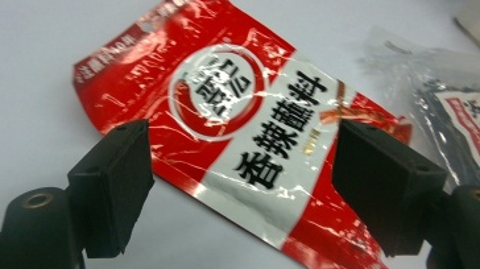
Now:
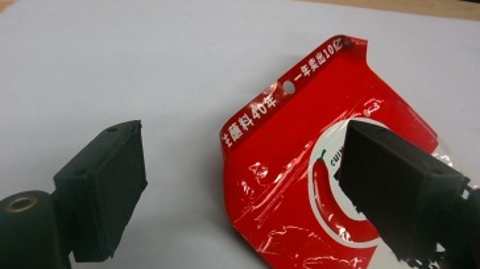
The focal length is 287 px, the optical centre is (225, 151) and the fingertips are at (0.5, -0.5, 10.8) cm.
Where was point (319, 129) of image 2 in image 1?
[181, 58]
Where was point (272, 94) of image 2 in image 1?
[129, 34]
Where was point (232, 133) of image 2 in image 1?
[93, 66]
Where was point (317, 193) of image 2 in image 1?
[178, 104]
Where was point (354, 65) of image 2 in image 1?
[213, 3]
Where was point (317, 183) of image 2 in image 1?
[178, 98]
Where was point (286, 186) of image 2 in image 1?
[148, 104]
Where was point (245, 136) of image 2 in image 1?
[106, 68]
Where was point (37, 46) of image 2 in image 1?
out of view
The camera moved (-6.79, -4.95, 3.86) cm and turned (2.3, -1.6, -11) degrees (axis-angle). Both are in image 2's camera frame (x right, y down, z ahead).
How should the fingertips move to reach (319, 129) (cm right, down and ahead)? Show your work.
Same point in image 1: (181, 58)
Lens distortion: small
Without the rotation = (181, 58) rotated by (-2.3, 1.6, 11) degrees = (207, 65)
Shift in x = 207 - 319 = -112 px
Pixels from centre = 207 - 225 = -18 px
Depth = (focal length × move right - pixels from centre × move ahead) / shift = (287 × (-6.79) - (-18) × 3.86) / (-112) = (-1948.73 - (-69.48)) / (-112) = -1879.25 / (-112) = 16.8 cm
Right of the camera = (x - centre x) × depth / focal length = (319 - 225) × 16.8 / 287 = 5.5 cm
Down from the camera = (y - centre y) × depth / focal length = (129 - 151) × 16.8 / 287 = -1.3 cm
From the fingertips = (right, down, depth) - fingertips = (5.5, -1.3, 16.8) - (0.5, -0.5, 10.8) = (5.0, -0.8, 6.0) cm
Would closing now pinch that exact spot? no
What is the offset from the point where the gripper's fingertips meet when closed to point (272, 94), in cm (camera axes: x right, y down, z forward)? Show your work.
Same point in image 1: (129, 34)
Lens distortion: small
Without the rotation = (129, 34) rotated by (-2.3, 1.6, 11) degrees = (162, 33)
Shift in x = 162 - 272 = -110 px
Pixels from centre = 162 - 225 = -63 px
Depth = (focal length × move right - pixels from centre × move ahead) / shift = (287 × (-6.79) - (-63) × 3.86) / (-110) = (-1948.73 - (-243.18)) / (-110) = -1705.55 / (-110) = 15.5 cm
Right of the camera = (x - centre x) × depth / focal length = (272 - 225) × 15.5 / 287 = 2.5 cm
Down from the camera = (y - centre y) × depth / focal length = (94 - 151) × 15.5 / 287 = -3.1 cm
From the fingertips = (right, down, depth) - fingertips = (2.5, -3.1, 15.5) - (0.5, -0.5, 10.8) = (2.0, -2.6, 4.7) cm
Would closing now pinch that exact spot? no
